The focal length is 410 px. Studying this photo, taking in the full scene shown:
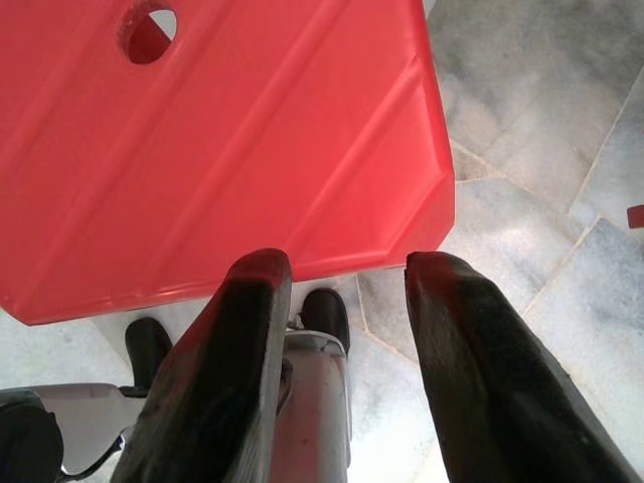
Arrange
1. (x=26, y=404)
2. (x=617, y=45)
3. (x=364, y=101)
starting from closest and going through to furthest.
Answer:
(x=364, y=101)
(x=26, y=404)
(x=617, y=45)

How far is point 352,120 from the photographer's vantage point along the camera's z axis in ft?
0.563

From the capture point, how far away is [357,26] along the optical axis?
0.563 feet

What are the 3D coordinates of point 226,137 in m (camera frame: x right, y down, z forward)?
(-0.042, -0.044, 0.178)

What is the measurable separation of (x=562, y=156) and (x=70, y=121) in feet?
1.998

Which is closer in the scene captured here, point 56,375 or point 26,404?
point 26,404

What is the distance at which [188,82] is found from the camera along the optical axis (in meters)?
0.180

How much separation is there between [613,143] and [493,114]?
172mm

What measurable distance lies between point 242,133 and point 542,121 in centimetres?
55.0

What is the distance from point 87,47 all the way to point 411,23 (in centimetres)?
14.7

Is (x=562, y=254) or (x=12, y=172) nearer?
(x=12, y=172)

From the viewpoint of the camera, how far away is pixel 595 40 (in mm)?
575

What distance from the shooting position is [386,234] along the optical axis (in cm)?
17.1

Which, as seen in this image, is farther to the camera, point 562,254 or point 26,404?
point 562,254

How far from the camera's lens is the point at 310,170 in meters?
0.174

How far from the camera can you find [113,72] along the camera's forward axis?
0.185 meters

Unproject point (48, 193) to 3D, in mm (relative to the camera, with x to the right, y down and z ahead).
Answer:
(-129, -21, 190)

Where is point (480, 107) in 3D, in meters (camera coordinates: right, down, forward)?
(0.232, -0.191, 0.588)

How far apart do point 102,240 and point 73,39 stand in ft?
0.310

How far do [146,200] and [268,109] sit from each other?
2.71 inches

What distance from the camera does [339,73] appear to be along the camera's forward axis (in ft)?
0.565

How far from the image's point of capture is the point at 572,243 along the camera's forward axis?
1.891ft

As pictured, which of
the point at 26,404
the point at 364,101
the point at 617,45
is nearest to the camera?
the point at 364,101
